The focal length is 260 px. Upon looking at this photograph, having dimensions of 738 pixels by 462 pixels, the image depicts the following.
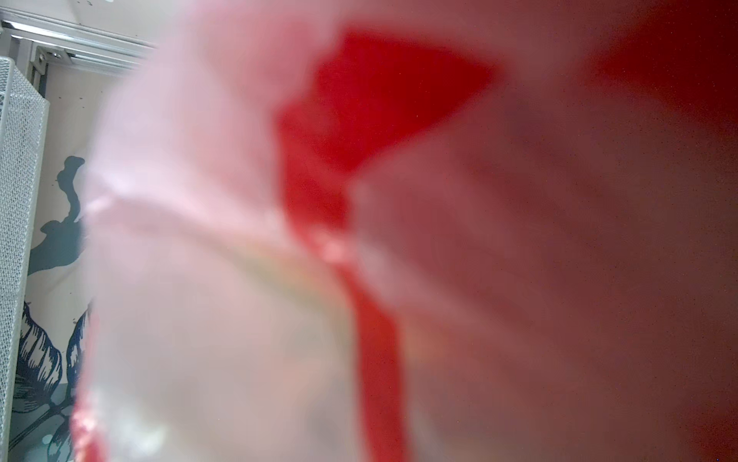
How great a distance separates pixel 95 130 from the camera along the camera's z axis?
0.40 m

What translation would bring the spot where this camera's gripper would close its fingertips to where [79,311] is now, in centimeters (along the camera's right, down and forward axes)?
(-40.0, 5.9, 26.4)

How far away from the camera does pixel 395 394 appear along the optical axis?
6.1 cm

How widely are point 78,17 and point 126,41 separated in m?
0.05

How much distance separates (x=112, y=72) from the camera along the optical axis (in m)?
0.42

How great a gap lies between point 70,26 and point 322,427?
24.69 inches

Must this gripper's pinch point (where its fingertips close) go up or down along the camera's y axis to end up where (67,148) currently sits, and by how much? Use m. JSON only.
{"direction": "up", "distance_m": 0.160}

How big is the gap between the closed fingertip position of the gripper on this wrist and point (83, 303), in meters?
0.48

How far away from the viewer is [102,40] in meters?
0.40

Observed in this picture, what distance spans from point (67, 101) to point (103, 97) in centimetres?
4.3

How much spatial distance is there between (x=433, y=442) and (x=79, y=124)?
0.60 meters

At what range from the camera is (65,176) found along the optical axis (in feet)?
1.24

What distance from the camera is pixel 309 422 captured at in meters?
0.09

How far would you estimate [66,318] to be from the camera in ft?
1.15

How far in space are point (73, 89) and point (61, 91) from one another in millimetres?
15

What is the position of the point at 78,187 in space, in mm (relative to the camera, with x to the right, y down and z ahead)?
(-428, -55, 381)

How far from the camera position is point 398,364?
0.06 meters

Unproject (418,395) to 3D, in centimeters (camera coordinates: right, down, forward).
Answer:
(1.2, 3.6, 6.0)

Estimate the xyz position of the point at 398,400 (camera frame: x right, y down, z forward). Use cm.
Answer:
(0.9, 4.6, 7.4)

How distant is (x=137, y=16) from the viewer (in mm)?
385

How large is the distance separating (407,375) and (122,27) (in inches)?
23.76
